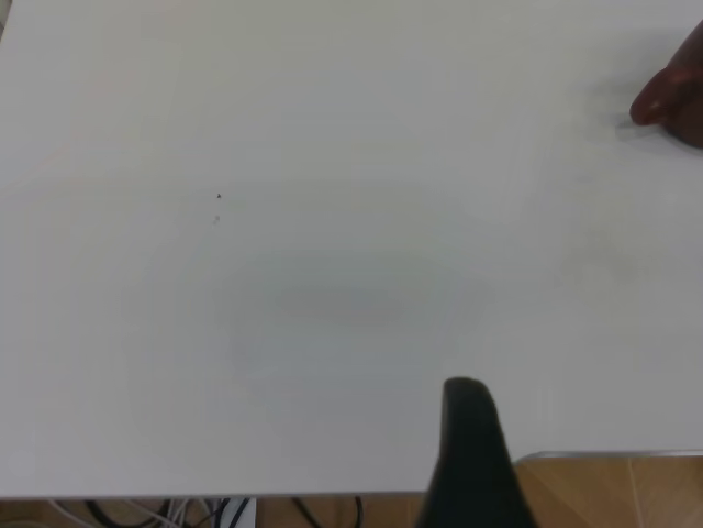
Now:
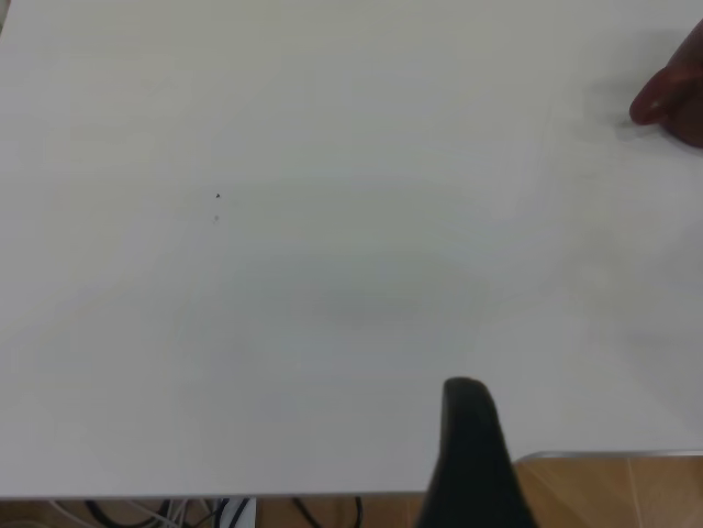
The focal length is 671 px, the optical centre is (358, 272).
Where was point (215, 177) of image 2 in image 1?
[215, 177]
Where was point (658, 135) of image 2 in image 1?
[658, 136]
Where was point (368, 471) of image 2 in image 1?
[367, 471]
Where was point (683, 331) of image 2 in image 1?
[683, 332]
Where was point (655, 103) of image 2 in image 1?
[655, 104]
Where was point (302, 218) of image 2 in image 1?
[302, 218]
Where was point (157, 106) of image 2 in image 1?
[157, 106]
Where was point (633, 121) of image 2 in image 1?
[633, 122]
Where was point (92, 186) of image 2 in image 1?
[92, 186]
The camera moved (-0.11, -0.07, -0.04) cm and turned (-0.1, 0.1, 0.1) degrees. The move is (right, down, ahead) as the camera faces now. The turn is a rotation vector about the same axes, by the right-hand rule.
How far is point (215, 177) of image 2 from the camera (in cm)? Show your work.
Same point in image 1: (215, 177)
Lens distortion: small
With the camera's turn undone = (215, 177) rotated by (0.1, -0.1, -0.1) degrees = (214, 176)
Shift in x = 214 - 215 = -1 px, too small to triangulate
Estimated depth ≈ 56.0 cm
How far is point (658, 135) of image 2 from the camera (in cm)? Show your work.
Same point in image 1: (658, 136)
Lens distortion: small
With the camera's turn undone = (658, 136) rotated by (0.1, -0.1, -0.1) degrees = (656, 134)
Shift in x = 656 - 658 = -2 px, too small to triangulate
Estimated depth ≈ 57.2 cm
